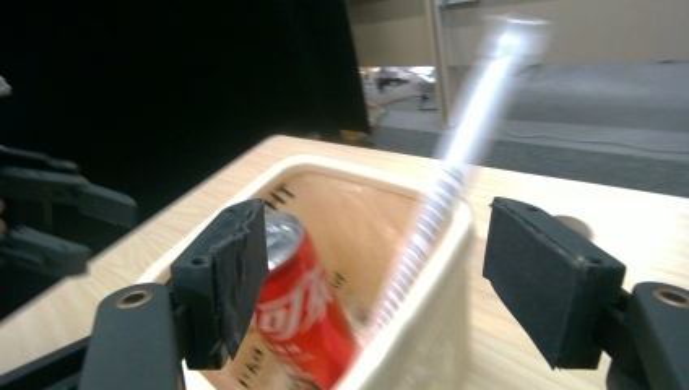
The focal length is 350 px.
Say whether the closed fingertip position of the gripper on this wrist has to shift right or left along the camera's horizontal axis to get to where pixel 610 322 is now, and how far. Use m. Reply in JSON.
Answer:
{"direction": "right", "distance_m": 0.040}

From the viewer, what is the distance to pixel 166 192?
1.206 m

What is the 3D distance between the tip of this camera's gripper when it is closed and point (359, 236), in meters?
0.176

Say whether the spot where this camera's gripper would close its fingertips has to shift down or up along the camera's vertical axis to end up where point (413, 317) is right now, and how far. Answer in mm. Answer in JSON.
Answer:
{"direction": "down", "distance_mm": 45}

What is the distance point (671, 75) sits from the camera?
5.556 ft

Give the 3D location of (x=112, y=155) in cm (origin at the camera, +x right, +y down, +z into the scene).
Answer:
(-69.2, -11.9, 105.1)

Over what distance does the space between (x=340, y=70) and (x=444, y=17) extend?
0.540m

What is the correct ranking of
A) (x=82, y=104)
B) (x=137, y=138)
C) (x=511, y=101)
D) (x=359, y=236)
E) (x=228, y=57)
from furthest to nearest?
(x=511, y=101), (x=228, y=57), (x=137, y=138), (x=82, y=104), (x=359, y=236)

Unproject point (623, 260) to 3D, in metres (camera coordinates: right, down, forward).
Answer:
(0.242, 0.057, 0.303)

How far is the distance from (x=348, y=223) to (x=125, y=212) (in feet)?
0.571

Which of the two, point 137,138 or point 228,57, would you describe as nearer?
point 137,138

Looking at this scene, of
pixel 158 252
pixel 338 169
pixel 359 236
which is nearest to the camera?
pixel 338 169

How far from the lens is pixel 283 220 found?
0.684ft

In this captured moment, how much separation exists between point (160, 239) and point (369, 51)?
1717mm

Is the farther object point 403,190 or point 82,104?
point 82,104

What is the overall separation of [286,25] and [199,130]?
2.194ft

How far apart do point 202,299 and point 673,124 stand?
1938mm

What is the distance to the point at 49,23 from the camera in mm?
904

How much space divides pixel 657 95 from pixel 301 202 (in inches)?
79.63

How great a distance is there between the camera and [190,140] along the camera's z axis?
1.267 metres

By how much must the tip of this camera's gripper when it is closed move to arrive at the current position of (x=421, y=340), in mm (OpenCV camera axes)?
(29, 64, 57)

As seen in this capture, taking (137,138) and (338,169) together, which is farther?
(137,138)

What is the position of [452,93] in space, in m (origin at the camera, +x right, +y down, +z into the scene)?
(0.573, -0.534, 1.859)

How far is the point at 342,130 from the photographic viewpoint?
1.959 meters

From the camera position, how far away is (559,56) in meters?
1.424

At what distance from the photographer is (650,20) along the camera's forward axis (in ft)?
3.864

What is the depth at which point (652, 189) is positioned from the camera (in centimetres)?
118.7
